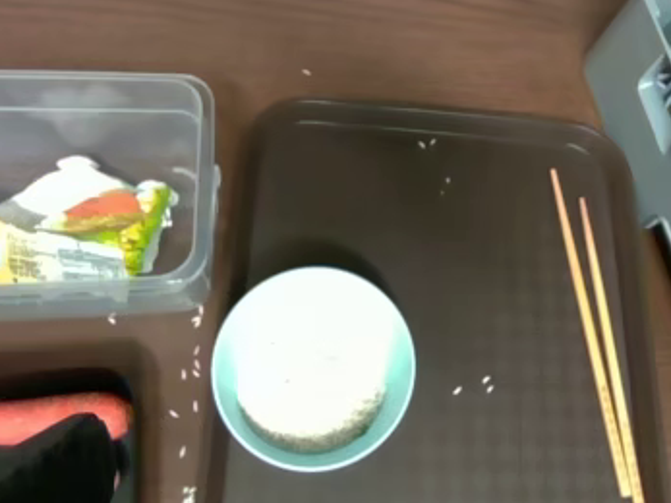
How far is the fingertip position from the black tray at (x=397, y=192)?
=> About 38.2 centimetres.
